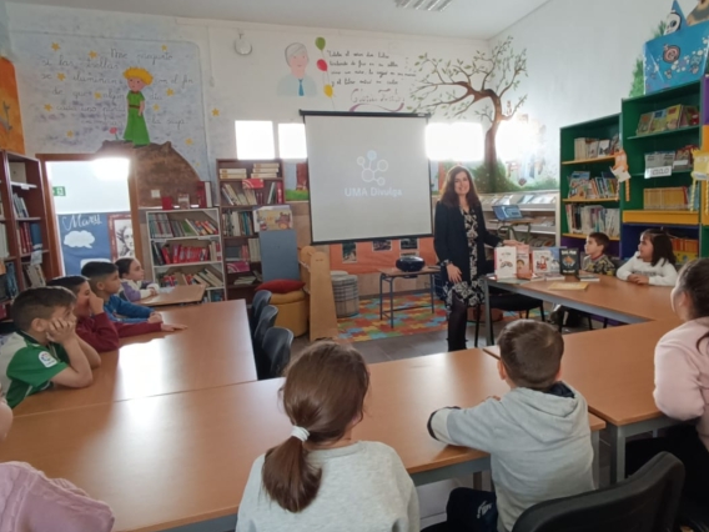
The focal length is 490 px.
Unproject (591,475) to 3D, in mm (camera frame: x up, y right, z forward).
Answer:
(-504, 571, 1146)

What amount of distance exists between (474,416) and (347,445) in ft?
1.22

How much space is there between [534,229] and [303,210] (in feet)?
9.81

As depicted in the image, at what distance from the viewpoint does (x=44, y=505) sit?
0.99 meters

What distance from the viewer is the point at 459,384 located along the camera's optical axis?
5.65 ft

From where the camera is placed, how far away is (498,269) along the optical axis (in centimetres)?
354

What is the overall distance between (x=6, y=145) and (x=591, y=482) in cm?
619

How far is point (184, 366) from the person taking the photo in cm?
223

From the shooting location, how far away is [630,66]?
4.58 metres

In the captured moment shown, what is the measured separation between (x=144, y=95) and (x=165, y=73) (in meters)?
0.37

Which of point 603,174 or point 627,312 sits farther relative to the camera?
point 603,174

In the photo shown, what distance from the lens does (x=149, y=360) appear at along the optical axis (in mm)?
2350

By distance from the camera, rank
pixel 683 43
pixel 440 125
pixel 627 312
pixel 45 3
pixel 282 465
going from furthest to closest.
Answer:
pixel 440 125, pixel 45 3, pixel 683 43, pixel 627 312, pixel 282 465

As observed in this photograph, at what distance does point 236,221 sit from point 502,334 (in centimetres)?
534

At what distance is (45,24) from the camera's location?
5796 millimetres

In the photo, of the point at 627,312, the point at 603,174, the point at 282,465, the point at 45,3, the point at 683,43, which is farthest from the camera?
the point at 45,3

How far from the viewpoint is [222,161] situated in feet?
20.4

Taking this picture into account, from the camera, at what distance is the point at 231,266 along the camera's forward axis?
20.7 feet

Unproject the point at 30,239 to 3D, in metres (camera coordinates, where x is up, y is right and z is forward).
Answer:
(0.27, -3.17, 5.22)

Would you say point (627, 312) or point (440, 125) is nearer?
point (627, 312)

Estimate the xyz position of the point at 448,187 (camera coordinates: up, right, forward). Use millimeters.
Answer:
(577, 704, 3577)

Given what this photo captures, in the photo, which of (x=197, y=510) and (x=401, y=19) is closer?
(x=197, y=510)

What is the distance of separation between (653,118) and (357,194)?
339cm
